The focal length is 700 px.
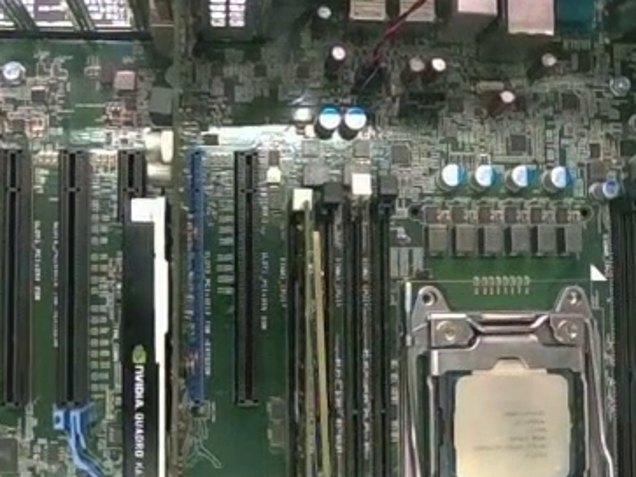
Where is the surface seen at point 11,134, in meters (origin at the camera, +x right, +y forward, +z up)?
(-0.111, 0.246, 0.038)

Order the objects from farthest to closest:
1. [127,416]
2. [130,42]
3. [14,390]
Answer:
[130,42] → [14,390] → [127,416]

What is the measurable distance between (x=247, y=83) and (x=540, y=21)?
0.105 metres

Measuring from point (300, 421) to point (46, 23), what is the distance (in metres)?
0.167

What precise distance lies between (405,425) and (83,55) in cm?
17.9

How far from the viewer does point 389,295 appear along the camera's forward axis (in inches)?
10.04

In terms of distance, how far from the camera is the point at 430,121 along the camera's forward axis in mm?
267

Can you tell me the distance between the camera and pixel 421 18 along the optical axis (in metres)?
0.253

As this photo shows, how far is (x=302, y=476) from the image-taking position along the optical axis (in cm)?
24.7

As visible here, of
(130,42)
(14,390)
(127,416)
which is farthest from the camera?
(130,42)

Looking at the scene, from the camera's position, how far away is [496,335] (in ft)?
0.845

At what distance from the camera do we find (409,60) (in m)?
0.257

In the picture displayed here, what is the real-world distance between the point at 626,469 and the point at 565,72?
0.152m

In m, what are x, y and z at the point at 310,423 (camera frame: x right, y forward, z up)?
(-0.003, 0.245, -0.066)

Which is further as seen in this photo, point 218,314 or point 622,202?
point 622,202

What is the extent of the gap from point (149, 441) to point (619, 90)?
0.218m

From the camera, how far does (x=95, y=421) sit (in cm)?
23.9

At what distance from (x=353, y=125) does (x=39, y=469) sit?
0.166 meters

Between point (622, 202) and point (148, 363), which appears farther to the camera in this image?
point (622, 202)

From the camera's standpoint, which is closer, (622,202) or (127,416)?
(127,416)

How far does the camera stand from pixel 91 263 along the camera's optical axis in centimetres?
24.5

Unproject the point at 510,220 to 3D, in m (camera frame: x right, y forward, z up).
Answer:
(0.072, 0.265, 0.007)

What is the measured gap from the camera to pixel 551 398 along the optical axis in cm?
25.6
